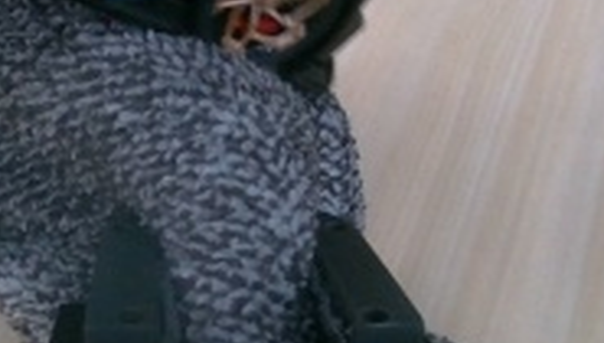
**Tell me the distance from the viewpoint to pixel (x=27, y=112). Give it in cm. Don't use digits.**
nine centimetres

**Is pixel (x=230, y=21) nearer than 20 centimetres to the camera or not? Return a boolean.**
true

**Between pixel (x=592, y=341) and pixel (x=24, y=83), which is further from where the shot was taken?**
pixel (x=592, y=341)

**What's the depth of the grey cloth at (x=86, y=138) in this frame? Give it in cm. Don't use digits.**
nine centimetres

**Estimate the camera's range to pixel (x=83, y=249). Give it in cm. Don't use digits.**
ten centimetres

**Pixel (x=586, y=102): how much farther than pixel (x=102, y=207)? Give it in cm. Don't use digits.**
fifteen centimetres

**Judging from the image, how far is pixel (x=230, y=21) from the grey cloth at (x=86, y=138)? Give it in cm. Don't use digits.**
three centimetres

